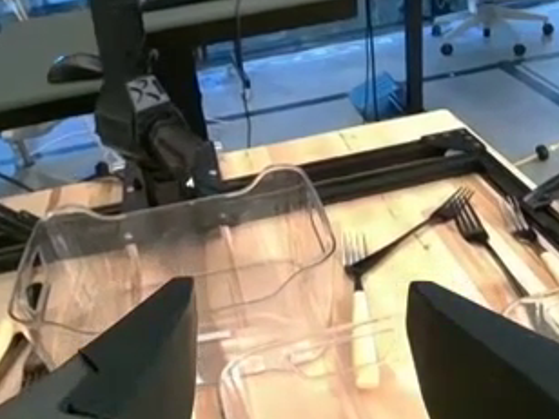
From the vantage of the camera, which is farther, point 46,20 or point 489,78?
point 489,78

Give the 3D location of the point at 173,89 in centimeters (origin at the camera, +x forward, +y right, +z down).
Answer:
(104.2, -19.0, -21.4)

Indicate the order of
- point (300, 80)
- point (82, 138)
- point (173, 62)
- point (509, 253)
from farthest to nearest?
point (300, 80) > point (82, 138) > point (173, 62) > point (509, 253)

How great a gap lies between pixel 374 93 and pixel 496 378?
2996 millimetres

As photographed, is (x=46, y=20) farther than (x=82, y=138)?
No

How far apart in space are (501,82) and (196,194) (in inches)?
107.93

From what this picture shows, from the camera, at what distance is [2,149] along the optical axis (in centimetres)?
264.9

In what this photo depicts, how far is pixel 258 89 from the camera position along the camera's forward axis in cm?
324.4

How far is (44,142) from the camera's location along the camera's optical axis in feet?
9.282

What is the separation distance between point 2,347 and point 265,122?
2428 millimetres

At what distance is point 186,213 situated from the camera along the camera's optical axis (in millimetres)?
594

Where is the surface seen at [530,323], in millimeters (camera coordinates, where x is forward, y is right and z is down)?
(495, 209, 95)

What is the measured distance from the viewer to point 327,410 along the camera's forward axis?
1.474 feet

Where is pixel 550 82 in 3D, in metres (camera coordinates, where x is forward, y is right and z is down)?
(2.944, 1.348, -0.634)

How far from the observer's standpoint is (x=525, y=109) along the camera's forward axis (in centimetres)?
273.3

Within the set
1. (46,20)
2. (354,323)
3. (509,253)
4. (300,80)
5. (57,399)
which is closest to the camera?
(57,399)

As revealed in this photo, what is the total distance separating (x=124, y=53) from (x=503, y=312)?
1.388 ft

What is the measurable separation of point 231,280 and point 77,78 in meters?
0.577

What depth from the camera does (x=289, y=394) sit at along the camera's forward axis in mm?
466

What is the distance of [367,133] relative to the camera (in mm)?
827

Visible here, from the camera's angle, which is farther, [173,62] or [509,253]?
[173,62]

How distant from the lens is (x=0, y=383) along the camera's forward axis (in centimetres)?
51.0

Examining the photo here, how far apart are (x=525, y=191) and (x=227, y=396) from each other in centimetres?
38.8
